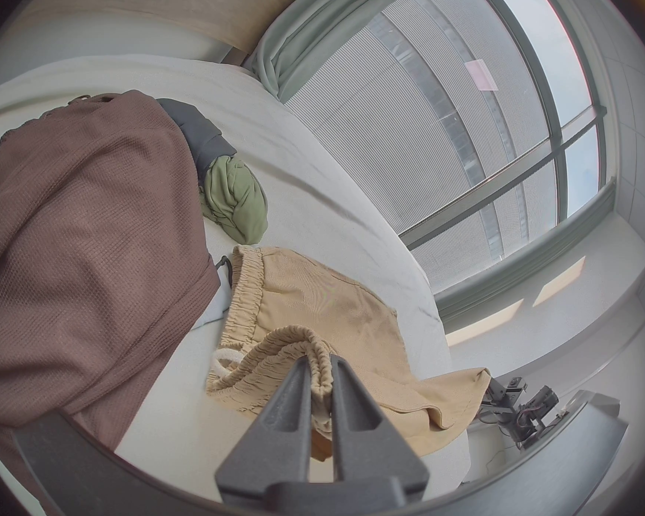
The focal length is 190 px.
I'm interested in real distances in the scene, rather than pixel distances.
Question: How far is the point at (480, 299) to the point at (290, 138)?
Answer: 2176 millimeters

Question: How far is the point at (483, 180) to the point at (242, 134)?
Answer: 1611 millimeters

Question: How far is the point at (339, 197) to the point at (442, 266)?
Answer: 1420 millimeters

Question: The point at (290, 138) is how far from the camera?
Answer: 597 millimeters

